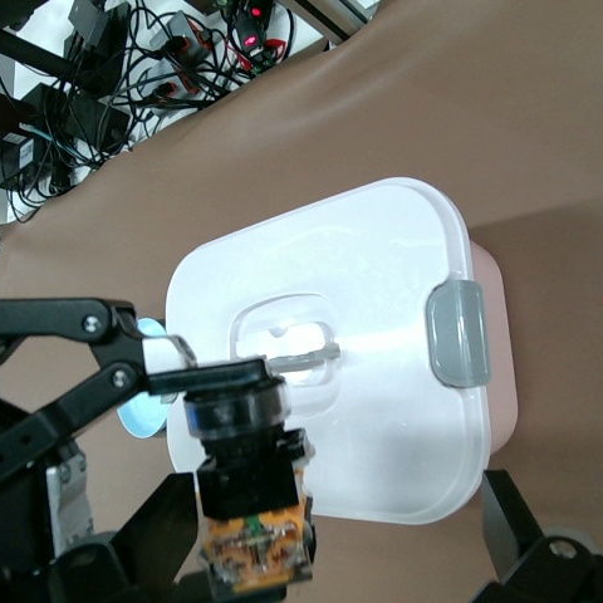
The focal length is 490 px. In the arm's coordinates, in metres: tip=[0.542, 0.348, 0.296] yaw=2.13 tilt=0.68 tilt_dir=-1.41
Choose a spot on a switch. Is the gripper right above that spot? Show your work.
Switch: pixel (253, 504)
Going straight down, the gripper lands at: (571, 410)
Offset right in the picture ≈ -0.024 m
Offset up in the picture ≈ -0.008 m
Picture right, in the arm's axes = (cos(yaw), sin(yaw)) = (cos(2.13), sin(2.13)) = (-0.531, 0.848)
Picture up, in the arm's axes = (-sin(yaw), cos(yaw)) = (-0.848, -0.531)
Move = offset right × picture right + offset up × picture up = -0.024 × (-0.531, 0.848) + (-0.008) × (-0.848, -0.531) = (0.020, -0.016) m
New position = tip + move = (0.542, 0.348) + (0.020, -0.016) = (0.562, 0.332) m
Distance to move = √(0.020² + (-0.016)²) = 0.026 m
Lined up (within 0.02 m)? 0.026 ≥ 0.02, so no
